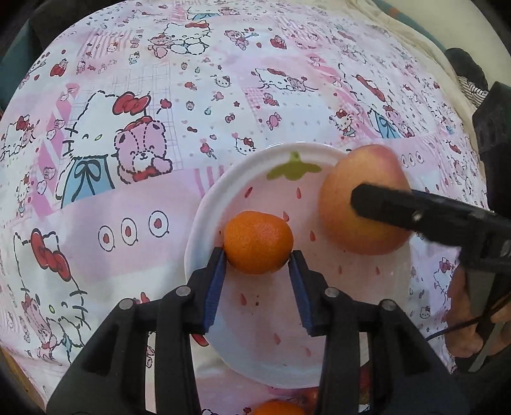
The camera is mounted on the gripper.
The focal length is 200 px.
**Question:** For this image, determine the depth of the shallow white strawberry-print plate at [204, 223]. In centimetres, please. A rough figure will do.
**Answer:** 12

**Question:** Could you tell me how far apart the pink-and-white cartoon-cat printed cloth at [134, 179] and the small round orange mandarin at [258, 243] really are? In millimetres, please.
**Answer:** 95

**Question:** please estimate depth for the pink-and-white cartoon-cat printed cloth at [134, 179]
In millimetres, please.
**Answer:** 118

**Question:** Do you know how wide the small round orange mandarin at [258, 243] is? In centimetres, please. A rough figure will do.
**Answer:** 4

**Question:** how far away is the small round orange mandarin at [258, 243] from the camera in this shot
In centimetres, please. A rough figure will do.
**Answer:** 11

